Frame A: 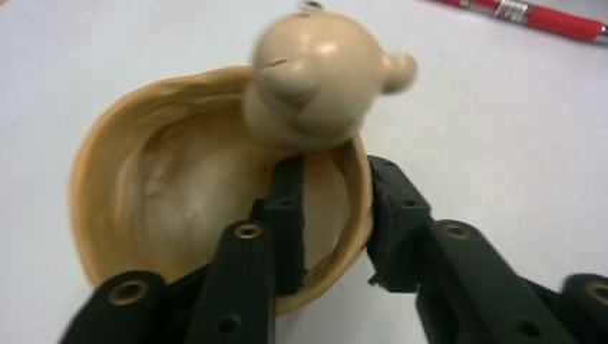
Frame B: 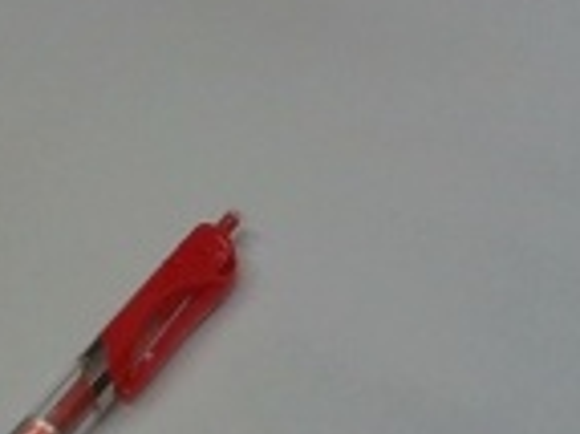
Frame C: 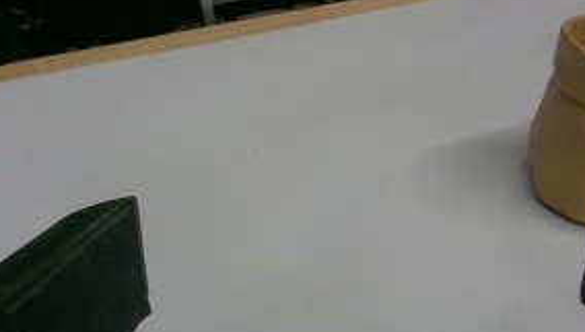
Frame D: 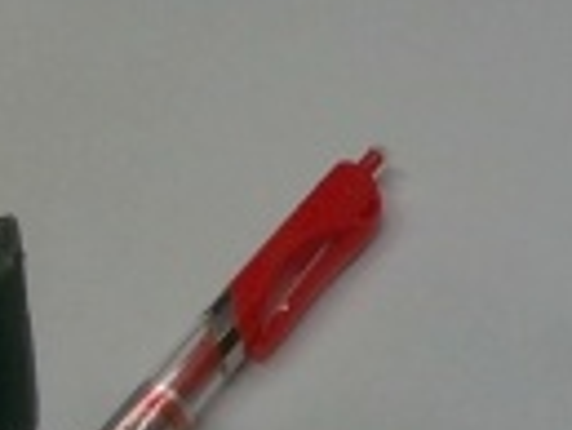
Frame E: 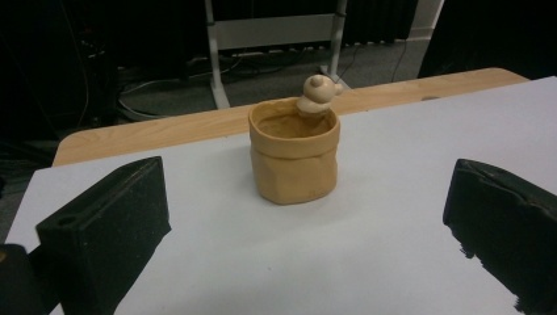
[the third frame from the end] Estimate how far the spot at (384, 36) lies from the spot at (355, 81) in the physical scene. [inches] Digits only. 3.4
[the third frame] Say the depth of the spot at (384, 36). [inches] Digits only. 15.6
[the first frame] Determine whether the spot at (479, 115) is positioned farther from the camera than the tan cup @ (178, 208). Yes
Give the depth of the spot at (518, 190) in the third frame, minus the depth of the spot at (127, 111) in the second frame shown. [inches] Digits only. -1.8
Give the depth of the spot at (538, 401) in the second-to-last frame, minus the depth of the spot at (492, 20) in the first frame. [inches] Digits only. -1.5
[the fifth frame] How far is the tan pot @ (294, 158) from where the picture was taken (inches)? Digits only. 9.0
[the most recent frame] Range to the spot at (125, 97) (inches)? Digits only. 67.3
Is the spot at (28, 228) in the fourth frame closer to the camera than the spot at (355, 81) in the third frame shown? Yes
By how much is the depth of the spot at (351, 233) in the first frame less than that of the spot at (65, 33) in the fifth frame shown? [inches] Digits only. 35.8
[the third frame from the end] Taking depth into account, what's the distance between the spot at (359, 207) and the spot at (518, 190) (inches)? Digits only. 3.3
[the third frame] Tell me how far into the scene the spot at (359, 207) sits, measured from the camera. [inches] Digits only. 8.9
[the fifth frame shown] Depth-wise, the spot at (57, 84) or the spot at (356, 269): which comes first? spot at (356, 269)
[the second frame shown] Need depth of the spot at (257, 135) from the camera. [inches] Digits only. 10.3
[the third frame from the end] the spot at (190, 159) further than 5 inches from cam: Yes
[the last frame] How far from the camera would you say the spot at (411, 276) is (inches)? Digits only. 8.7
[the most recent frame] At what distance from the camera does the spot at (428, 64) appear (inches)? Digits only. 53.6
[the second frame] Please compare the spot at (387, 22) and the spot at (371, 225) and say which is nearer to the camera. spot at (371, 225)
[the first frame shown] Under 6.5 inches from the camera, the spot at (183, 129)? Yes
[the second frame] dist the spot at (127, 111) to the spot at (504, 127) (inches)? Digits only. 4.5
